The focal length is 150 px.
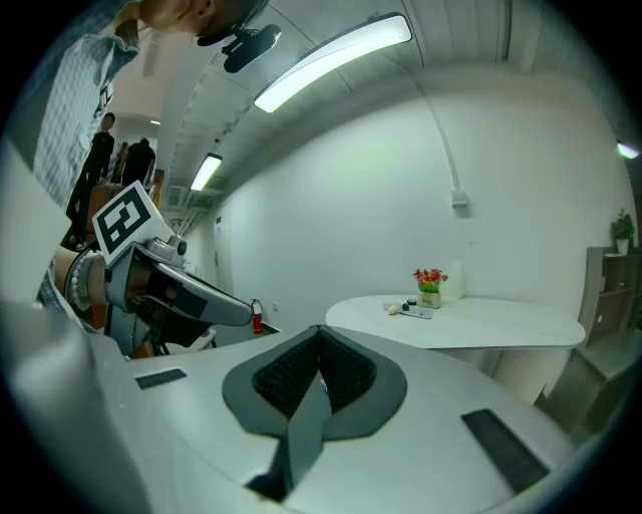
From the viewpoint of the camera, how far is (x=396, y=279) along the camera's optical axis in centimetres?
92.4

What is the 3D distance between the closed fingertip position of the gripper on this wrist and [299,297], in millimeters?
1449

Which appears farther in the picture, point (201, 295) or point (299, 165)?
point (299, 165)

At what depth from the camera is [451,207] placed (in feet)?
2.309

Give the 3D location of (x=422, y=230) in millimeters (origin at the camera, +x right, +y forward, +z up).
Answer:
(615, 819, 147)

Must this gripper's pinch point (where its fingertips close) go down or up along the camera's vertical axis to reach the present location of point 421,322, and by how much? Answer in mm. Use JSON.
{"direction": "down", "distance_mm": 219}

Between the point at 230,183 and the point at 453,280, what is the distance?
12.010 ft

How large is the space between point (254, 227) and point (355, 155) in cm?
158.5

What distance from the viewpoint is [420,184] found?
2.640ft

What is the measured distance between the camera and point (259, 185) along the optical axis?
1.936 metres

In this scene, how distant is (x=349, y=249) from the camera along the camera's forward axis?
1.134 metres

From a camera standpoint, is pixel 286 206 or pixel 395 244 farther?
pixel 286 206

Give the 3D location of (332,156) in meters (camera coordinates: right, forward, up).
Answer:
(0.097, 1.196, 0.864)

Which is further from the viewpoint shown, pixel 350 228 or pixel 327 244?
pixel 327 244

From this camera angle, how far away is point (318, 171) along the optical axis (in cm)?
129.5

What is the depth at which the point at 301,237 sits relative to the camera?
1.442 m

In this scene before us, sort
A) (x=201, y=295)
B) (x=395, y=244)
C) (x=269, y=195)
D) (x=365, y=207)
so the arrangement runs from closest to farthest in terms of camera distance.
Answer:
(x=201, y=295)
(x=395, y=244)
(x=365, y=207)
(x=269, y=195)

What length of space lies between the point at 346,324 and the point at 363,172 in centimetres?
103.1

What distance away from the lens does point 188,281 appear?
106mm

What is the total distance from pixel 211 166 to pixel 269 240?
140.4 centimetres

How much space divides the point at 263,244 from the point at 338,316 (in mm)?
1516

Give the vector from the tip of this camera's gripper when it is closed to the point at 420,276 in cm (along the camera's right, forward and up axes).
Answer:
(48.4, 54.5, -5.3)

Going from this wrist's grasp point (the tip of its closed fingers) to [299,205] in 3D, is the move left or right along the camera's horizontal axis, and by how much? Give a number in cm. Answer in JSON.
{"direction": "left", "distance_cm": 21.1}

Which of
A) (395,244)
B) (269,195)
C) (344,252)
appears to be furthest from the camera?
(269,195)

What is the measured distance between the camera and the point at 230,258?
2.623 meters

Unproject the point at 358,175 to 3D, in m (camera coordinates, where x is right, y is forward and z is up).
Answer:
(0.281, 1.060, 0.602)

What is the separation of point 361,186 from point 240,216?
2.087 metres
